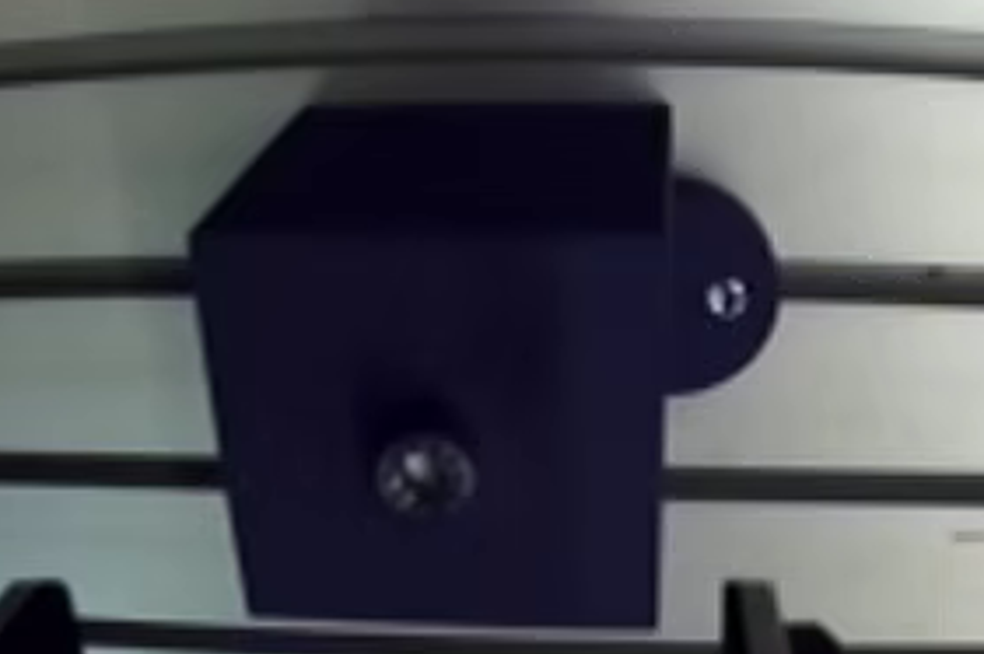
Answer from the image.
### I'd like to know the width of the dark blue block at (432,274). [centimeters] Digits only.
7.4

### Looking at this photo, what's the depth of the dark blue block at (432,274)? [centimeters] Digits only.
20.1

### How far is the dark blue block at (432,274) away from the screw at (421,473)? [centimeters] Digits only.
3.3

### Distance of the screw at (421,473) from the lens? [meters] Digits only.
0.212

